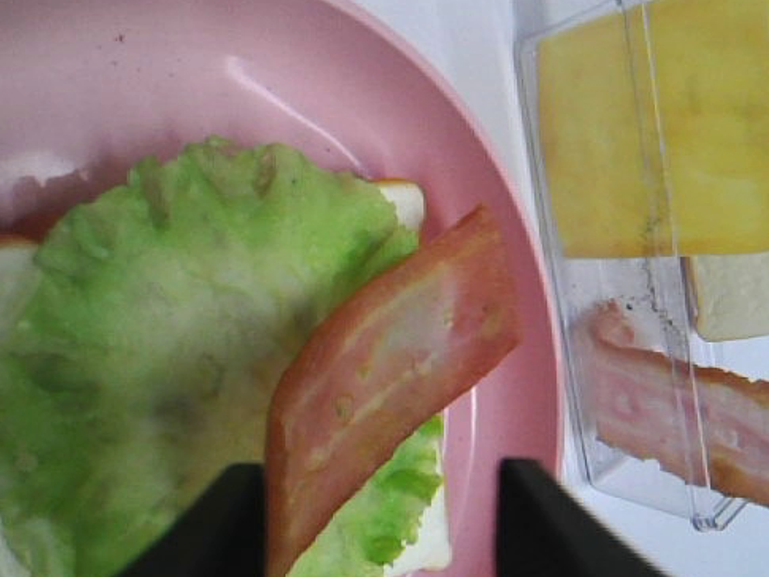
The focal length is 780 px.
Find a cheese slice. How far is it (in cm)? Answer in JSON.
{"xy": [700, 171], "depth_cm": 24.3}
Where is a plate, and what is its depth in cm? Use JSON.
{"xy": [22, 87], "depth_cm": 15.3}
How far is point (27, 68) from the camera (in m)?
0.152
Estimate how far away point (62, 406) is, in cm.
14.1
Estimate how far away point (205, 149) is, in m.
0.162
